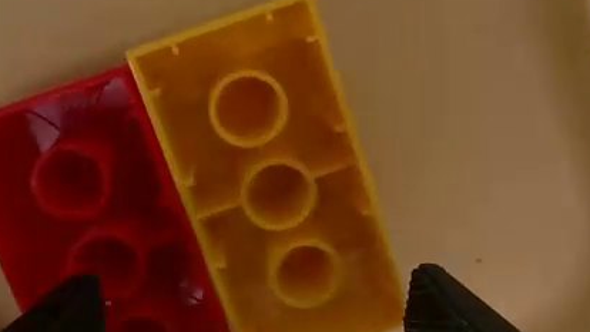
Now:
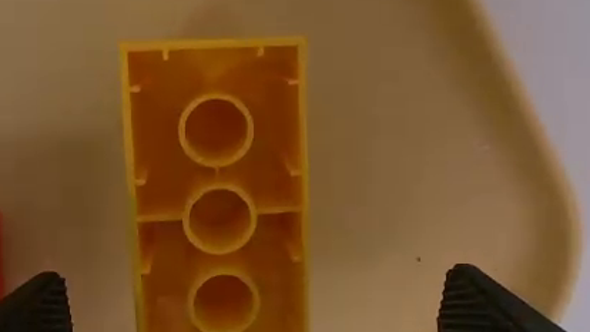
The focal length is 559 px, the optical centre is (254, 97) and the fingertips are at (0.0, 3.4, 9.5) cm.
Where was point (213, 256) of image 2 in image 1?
[282, 232]
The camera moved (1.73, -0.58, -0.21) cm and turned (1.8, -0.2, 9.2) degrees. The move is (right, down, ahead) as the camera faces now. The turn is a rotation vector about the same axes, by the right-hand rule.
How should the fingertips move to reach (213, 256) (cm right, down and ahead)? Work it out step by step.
Match in image 1: (282, 232)
Lens distortion: small
With the camera's turn undone = (282, 232) rotated by (-1.8, 0.2, -9.2) degrees = (307, 244)
Disparity in x = 307 - 213 = 94 px
Pixels from centre = 307 - 254 = 53 px
Depth = (focal length × move right - pixels from centre × move ahead) / disparity = (559 × 1.73 - 53 × (-0.21)) / 94 = (967.07 - (-11.13)) / 94 = 978.2 / 94 = 10.4 cm
Right of the camera = (x - centre x) × depth / focal length = (213 - 254) × 10.4 / 559 = -0.8 cm
Down from the camera = (y - centre y) × depth / focal length = (256 - 97) × 10.4 / 559 = 3.0 cm
Offset = (right, down, depth) - fingertips = (-0.8, 3.0, 10.4) - (0.0, 3.4, 9.5) = (-0.8, -0.4, 0.9) cm
Between the fingers? maybe
